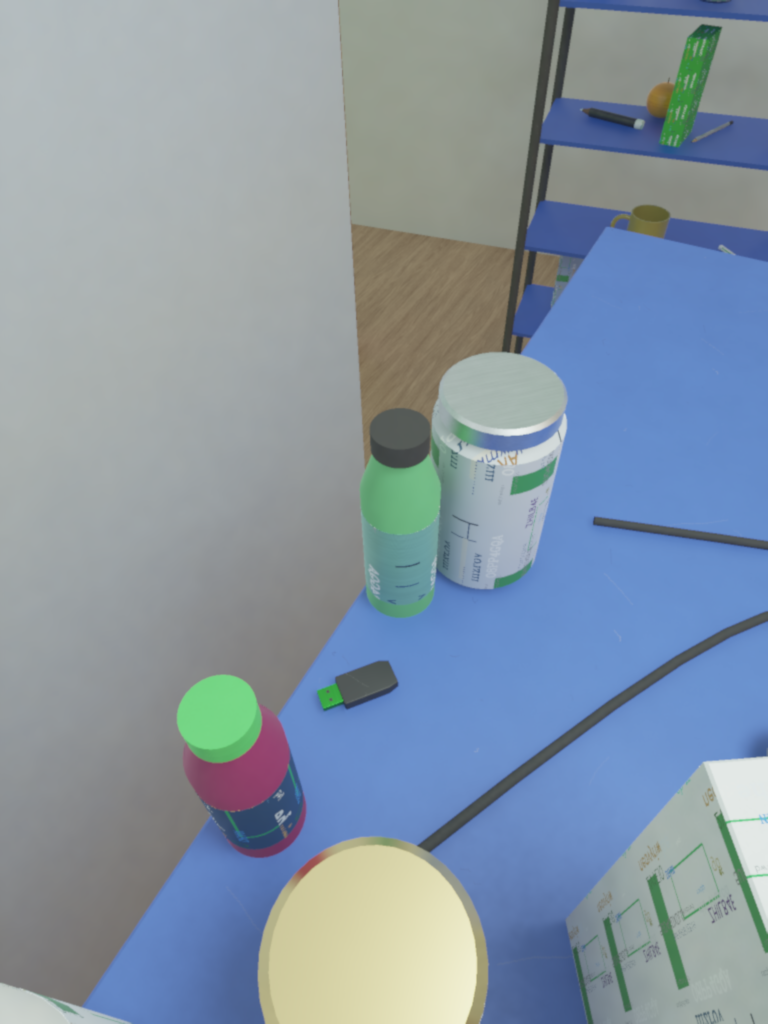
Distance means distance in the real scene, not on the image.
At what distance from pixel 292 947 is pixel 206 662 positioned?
0.806 meters

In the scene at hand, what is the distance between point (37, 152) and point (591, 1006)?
23.94 inches

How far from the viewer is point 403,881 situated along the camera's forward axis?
23.4 centimetres

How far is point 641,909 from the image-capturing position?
0.734 feet

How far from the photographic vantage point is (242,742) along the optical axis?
261mm

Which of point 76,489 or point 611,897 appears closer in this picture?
point 611,897

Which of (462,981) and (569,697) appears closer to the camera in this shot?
(462,981)

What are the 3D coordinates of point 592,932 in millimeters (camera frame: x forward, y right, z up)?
(280, 84, -170)

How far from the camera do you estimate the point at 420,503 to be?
0.355m

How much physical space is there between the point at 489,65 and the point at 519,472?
218.6cm

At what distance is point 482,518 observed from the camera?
385 mm

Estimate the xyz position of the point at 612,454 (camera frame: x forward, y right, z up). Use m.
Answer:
(0.520, 0.171, 0.043)

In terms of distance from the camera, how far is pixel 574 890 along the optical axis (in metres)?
0.330

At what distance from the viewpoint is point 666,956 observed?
20.6cm

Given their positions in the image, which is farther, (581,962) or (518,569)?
(518,569)

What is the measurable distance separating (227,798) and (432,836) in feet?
0.383

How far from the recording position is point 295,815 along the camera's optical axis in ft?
1.085
